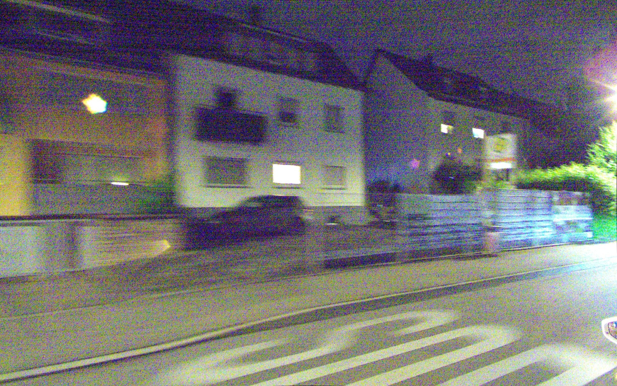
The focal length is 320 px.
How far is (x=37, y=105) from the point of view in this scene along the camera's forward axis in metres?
11.3

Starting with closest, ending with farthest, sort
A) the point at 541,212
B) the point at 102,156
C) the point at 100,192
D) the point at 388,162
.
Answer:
1. the point at 541,212
2. the point at 100,192
3. the point at 102,156
4. the point at 388,162

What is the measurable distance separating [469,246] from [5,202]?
1529 centimetres

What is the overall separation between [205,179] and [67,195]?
4.84 m

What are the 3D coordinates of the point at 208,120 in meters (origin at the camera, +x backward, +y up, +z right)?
(-12.32, 2.81, -3.98)

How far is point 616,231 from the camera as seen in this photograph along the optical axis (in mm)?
13721

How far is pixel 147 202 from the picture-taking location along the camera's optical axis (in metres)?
8.21

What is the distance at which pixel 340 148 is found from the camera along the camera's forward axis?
54.5ft

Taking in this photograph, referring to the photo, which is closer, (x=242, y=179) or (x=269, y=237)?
(x=269, y=237)

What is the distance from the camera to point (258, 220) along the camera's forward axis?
11235 mm

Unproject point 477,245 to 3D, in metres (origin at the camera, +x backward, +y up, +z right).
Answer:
(-9.58, -1.46, 5.03)

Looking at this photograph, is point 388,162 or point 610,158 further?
point 388,162

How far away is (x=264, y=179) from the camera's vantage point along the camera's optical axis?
14.6 meters

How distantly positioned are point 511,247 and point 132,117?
1425cm

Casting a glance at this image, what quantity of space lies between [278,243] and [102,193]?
7.87m

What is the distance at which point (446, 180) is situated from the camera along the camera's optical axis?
738 inches

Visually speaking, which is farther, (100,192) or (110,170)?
(110,170)

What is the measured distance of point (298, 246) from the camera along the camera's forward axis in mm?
8695

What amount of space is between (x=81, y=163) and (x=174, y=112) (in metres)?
4.32

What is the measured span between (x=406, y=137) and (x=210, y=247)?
16494 mm

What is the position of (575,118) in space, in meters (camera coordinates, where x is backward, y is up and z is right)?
(-22.53, 5.25, 18.82)

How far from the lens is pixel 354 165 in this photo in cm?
1697

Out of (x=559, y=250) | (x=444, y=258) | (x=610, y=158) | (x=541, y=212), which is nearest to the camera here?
(x=444, y=258)
